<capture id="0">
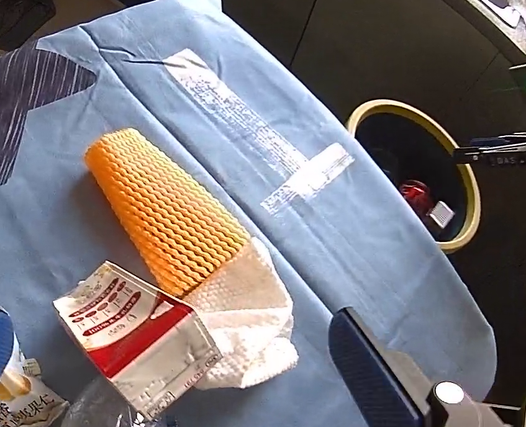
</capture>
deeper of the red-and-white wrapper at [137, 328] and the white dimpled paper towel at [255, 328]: the white dimpled paper towel
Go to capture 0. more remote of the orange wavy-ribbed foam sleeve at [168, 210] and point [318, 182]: point [318, 182]
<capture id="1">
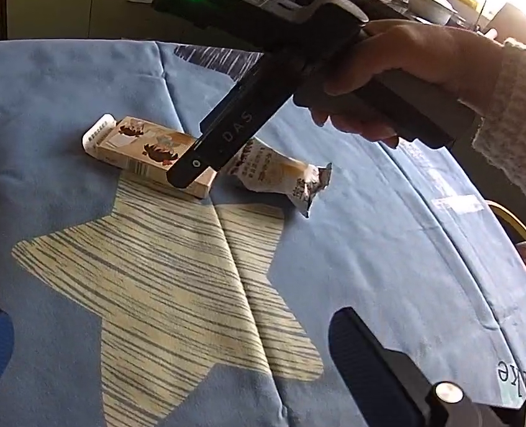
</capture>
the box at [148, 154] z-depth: 30cm
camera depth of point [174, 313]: 23cm
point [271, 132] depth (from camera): 41cm
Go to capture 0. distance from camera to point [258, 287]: 27cm
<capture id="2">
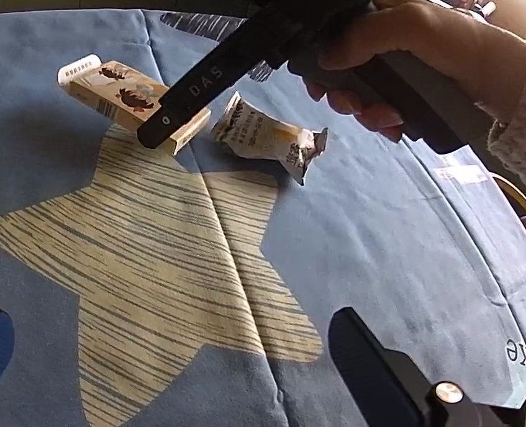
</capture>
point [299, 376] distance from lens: 20cm
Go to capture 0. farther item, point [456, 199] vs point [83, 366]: point [456, 199]
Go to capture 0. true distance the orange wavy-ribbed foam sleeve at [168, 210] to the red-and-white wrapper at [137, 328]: 12cm
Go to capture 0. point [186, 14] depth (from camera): 39cm
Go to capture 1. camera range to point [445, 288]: 34cm
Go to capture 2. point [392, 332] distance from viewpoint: 25cm
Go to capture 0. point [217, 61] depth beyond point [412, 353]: 7cm
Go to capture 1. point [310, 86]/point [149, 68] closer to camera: point [310, 86]
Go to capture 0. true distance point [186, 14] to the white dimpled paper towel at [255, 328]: 35cm
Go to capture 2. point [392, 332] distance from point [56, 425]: 21cm
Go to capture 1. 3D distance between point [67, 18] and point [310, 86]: 168cm
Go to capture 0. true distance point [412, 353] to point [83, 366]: 27cm
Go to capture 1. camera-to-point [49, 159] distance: 28cm
